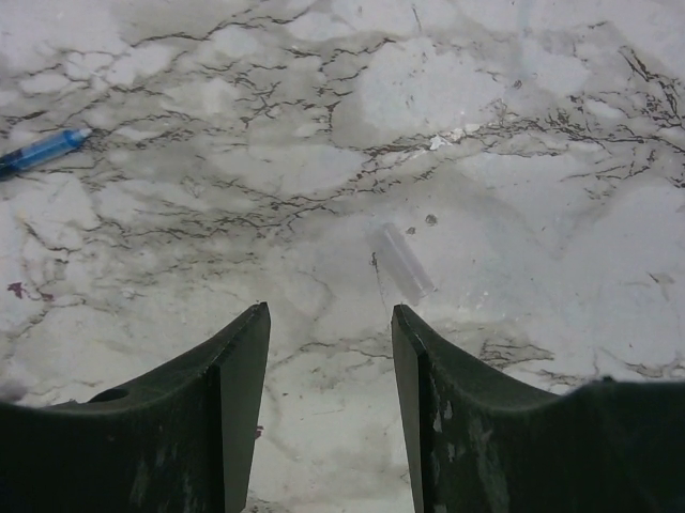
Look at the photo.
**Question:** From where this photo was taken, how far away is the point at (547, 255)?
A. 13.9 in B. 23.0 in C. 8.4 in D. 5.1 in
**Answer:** C

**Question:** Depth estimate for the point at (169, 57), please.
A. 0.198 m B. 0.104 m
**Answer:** A

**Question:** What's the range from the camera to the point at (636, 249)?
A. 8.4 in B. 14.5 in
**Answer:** A

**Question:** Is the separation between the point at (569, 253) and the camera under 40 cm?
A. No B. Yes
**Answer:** B

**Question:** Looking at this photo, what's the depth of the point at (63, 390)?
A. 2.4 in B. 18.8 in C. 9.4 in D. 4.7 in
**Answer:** C

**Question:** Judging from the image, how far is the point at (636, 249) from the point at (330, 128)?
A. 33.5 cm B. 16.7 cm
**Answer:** B

